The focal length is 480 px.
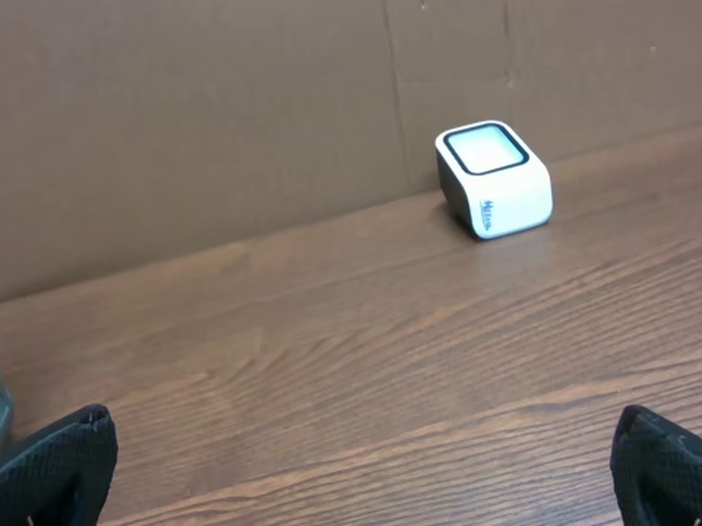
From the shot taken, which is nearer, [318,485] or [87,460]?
[87,460]

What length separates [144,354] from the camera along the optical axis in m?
0.447

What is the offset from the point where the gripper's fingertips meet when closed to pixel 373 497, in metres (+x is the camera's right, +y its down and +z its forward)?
(0.013, 0.101, 0.176)

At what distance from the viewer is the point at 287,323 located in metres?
0.441

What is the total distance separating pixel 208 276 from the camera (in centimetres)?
55.9

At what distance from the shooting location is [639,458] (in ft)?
0.250

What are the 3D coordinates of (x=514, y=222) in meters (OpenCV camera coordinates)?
(0.170, -0.042, 0.493)

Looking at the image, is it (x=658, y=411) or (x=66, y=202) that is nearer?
(x=658, y=411)

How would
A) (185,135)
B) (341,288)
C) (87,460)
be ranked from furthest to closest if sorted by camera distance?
(185,135)
(341,288)
(87,460)

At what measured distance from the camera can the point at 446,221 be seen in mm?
554

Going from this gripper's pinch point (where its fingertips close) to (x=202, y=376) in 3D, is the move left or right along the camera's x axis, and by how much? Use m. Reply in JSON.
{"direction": "left", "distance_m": 0.125}

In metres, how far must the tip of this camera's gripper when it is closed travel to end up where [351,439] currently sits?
0.231

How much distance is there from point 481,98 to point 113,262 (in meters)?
0.527

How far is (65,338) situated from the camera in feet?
1.648

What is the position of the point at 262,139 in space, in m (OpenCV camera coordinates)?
(-0.109, -0.152, 0.588)

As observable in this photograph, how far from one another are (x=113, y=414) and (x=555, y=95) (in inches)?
24.22

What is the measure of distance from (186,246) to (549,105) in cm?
51.4

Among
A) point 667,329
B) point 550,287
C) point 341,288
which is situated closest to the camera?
point 667,329

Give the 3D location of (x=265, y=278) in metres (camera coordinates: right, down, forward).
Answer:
(-0.095, 0.017, 0.527)

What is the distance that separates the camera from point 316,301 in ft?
1.522

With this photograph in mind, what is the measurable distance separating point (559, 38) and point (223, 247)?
0.499 m

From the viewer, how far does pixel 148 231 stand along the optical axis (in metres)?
0.621

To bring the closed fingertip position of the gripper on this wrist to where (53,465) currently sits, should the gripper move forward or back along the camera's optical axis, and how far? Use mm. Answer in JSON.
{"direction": "back", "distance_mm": 20}

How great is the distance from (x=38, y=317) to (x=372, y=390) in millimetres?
436

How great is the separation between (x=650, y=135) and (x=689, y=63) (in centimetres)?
9.8

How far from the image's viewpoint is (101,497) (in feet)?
0.297

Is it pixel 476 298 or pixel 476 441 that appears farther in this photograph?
pixel 476 298
